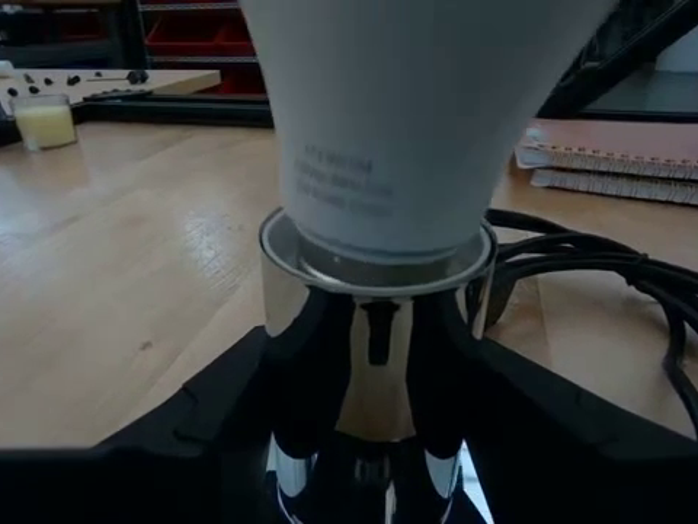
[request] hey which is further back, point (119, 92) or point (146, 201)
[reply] point (119, 92)
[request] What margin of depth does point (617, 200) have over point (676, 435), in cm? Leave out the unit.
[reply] 24
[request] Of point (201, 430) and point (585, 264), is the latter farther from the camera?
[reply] Yes.
